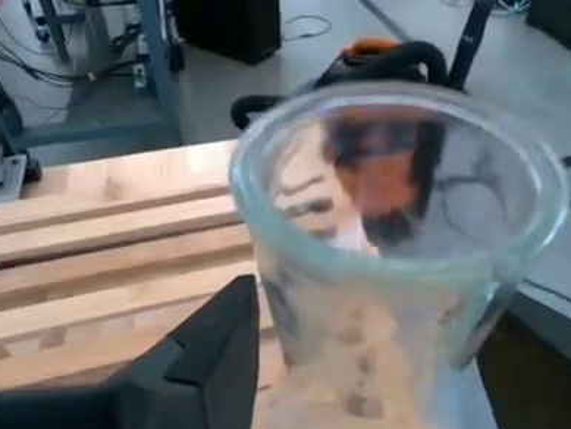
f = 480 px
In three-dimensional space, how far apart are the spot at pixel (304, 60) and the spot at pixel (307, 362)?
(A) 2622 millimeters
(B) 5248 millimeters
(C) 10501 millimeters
(A) 2622 millimeters
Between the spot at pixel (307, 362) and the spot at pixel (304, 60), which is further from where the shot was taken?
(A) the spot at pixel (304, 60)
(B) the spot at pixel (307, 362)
(A) the spot at pixel (304, 60)
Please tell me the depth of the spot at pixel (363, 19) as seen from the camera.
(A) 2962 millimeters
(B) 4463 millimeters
(A) 2962 millimeters
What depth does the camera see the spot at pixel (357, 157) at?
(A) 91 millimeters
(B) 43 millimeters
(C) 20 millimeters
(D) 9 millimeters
(A) 91 millimeters
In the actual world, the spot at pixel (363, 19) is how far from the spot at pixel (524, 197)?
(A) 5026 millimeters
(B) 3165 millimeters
(B) 3165 millimeters
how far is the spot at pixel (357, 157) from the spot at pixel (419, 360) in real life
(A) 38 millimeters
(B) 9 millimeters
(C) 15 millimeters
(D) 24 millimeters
(A) 38 millimeters
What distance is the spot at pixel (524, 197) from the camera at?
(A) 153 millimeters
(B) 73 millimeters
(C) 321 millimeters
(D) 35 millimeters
(B) 73 millimeters
